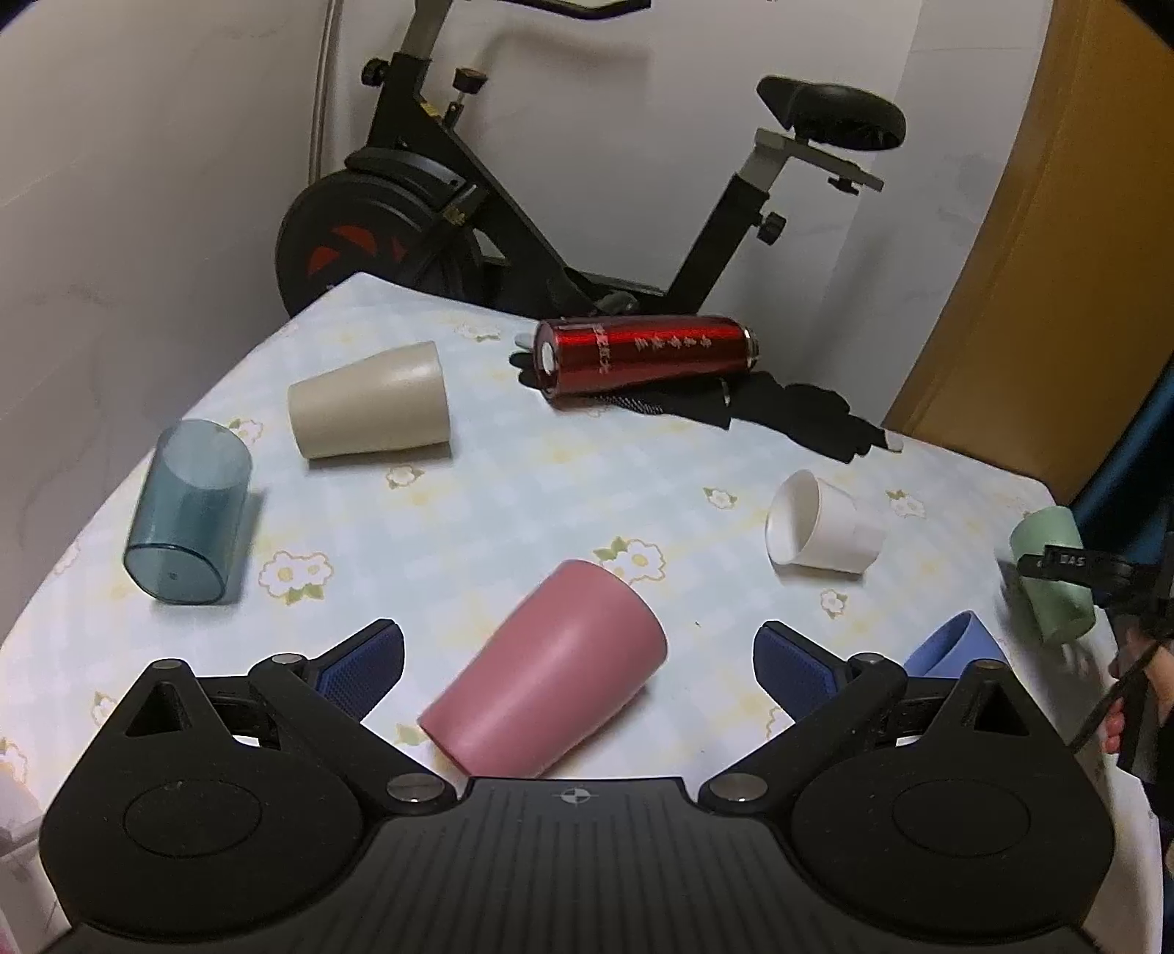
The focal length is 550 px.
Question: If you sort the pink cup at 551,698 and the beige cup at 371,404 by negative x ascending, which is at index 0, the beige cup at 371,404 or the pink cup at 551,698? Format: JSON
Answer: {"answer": "the pink cup"}

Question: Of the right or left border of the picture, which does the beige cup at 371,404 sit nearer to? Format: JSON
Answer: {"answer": "left"}

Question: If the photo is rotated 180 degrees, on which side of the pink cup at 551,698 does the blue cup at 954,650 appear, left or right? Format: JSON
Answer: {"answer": "left"}

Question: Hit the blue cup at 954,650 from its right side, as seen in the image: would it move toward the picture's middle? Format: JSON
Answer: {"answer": "yes"}

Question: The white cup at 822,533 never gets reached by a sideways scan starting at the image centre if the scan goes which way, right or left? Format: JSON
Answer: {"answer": "left"}

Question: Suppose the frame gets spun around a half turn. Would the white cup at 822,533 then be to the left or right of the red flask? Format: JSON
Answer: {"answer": "left"}

